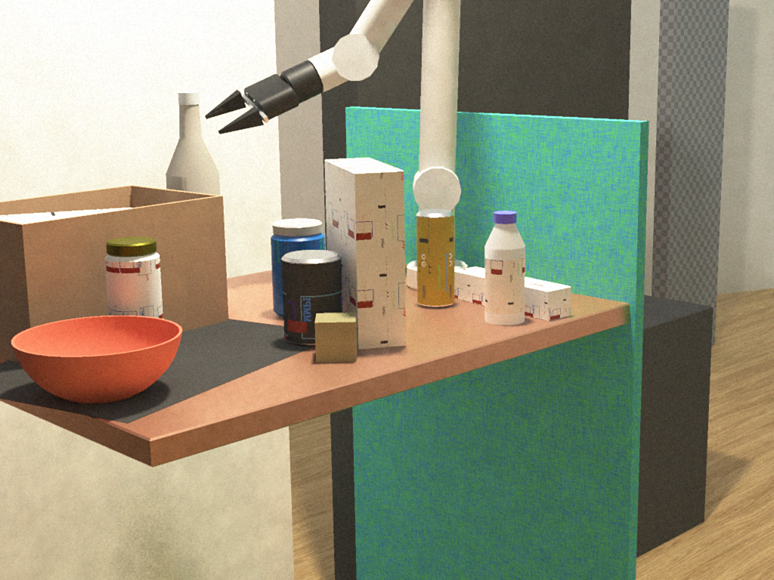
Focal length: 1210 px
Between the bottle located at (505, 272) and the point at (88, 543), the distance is 0.9 m.
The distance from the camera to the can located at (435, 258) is 1.7 m.
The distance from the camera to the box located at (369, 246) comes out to 1.5 m.
